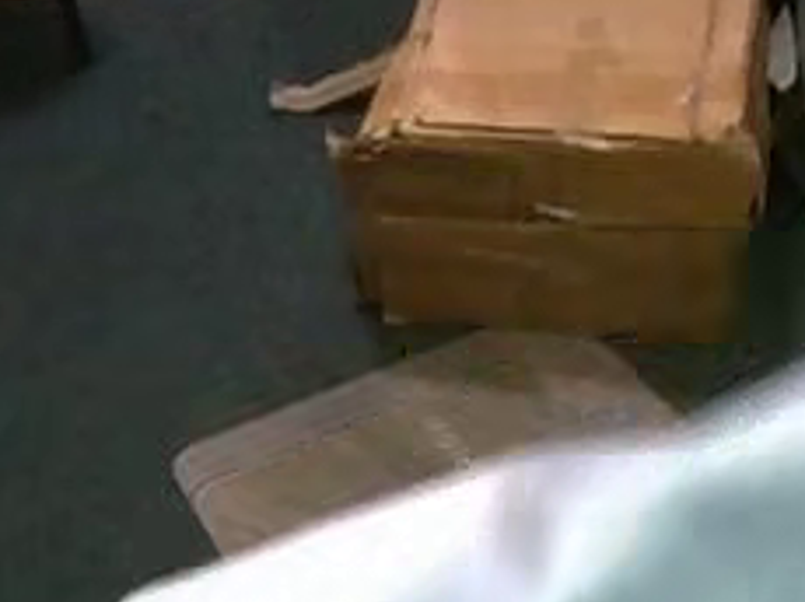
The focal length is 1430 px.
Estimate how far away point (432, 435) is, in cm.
102.5
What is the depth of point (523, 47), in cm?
102.0
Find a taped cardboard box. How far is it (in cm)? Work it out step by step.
Position in the image: (572, 96)
Edges: (366, 107), (768, 115)
Size in the image = sqrt((768 - 366)**2 + (115 - 107)**2) = 402 px
True size ~ 27.4 cm
Distance = focal length * true size / size in the image = 1430 * 27.4 / 402 = 97.5 cm
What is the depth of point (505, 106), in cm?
98.5
